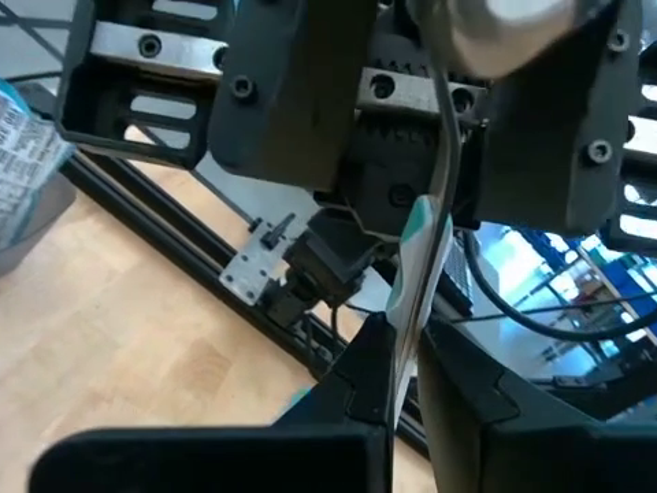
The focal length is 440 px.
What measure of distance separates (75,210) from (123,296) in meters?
0.112

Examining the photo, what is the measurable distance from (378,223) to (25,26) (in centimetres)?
273.1

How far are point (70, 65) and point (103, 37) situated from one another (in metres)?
0.011

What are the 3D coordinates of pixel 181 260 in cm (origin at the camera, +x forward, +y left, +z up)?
(51.3, 16.5, -1.6)

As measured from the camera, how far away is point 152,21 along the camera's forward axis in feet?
0.424

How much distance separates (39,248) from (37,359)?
0.114 metres

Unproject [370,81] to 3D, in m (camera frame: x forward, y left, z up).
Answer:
(0.116, -0.011, 0.043)

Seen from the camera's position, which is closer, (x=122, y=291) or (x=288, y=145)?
(x=288, y=145)

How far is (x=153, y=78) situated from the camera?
0.421 ft

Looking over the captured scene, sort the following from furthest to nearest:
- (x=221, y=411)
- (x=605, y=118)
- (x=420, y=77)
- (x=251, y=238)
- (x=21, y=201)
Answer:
(x=251, y=238)
(x=221, y=411)
(x=21, y=201)
(x=420, y=77)
(x=605, y=118)

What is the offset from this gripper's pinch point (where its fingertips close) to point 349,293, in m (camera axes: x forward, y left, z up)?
(0.402, -0.008, -0.034)

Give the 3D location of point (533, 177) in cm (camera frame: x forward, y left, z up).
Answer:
(10.0, -4.8, 1.6)

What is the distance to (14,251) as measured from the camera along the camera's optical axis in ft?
1.143

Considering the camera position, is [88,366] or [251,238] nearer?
[88,366]

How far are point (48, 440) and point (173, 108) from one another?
0.289 meters

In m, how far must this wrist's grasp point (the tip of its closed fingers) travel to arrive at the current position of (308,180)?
0.042

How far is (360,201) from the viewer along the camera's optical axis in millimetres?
127

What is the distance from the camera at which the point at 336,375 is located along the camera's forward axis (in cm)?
7.2

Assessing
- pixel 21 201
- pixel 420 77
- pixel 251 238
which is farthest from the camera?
pixel 251 238

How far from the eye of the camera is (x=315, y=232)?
500mm

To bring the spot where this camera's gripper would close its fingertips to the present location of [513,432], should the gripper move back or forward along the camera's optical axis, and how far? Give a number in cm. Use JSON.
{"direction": "back", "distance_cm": 5.7}

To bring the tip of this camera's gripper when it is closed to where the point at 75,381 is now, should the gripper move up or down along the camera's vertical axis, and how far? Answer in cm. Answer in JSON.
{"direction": "down", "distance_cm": 8.3}

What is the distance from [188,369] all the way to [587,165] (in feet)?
1.332

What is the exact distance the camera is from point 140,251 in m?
0.492

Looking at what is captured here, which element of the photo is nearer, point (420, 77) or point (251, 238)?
point (420, 77)

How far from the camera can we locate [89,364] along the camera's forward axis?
36.6 centimetres

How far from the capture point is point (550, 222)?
3.81 inches
